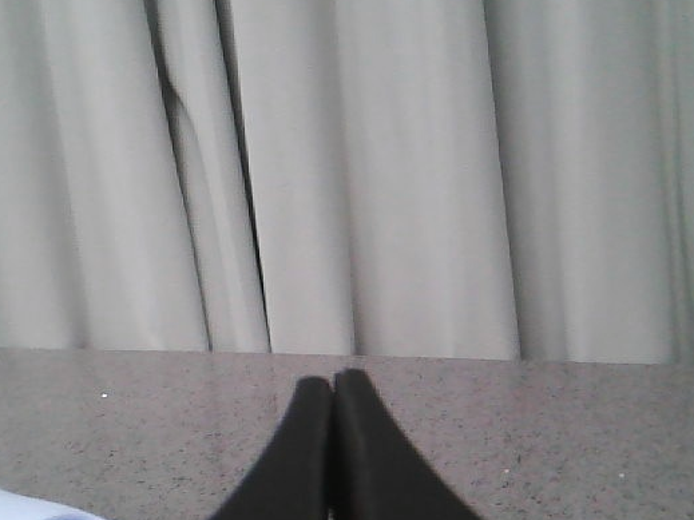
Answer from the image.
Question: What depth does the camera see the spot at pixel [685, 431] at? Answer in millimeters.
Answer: 493mm

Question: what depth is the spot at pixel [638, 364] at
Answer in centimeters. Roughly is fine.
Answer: 62cm

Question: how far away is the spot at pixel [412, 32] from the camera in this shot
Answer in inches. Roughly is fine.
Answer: 24in

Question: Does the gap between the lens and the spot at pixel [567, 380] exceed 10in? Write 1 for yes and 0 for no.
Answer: 1

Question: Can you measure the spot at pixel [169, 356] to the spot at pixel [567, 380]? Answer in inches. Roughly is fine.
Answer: 17in

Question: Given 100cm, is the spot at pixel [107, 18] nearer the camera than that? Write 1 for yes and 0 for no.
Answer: 1

